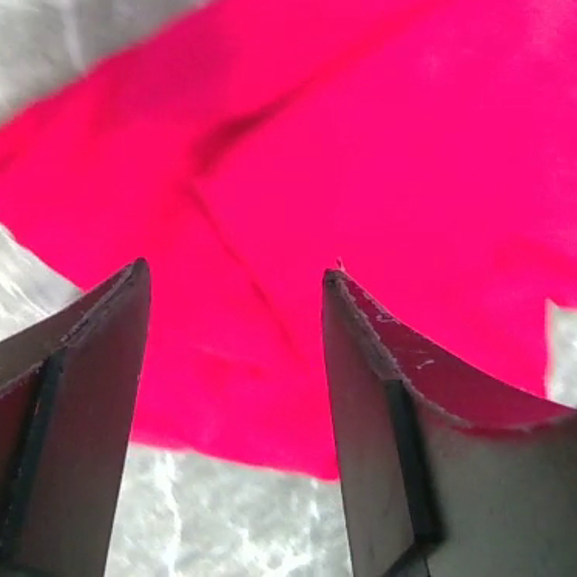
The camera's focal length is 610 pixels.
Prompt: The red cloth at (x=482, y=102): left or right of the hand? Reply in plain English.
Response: Relative to the gripper, the red cloth is on the right.

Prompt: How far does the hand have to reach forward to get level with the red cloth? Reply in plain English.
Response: Along where the gripper points, the separation between its tips and the red cloth is 10.9 cm.

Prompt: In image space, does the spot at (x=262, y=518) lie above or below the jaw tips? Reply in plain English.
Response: The spot at (x=262, y=518) appears below the jaw tips in the frame.

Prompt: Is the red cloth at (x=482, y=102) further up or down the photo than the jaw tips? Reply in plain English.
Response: The red cloth at (x=482, y=102) is further up in the photo.

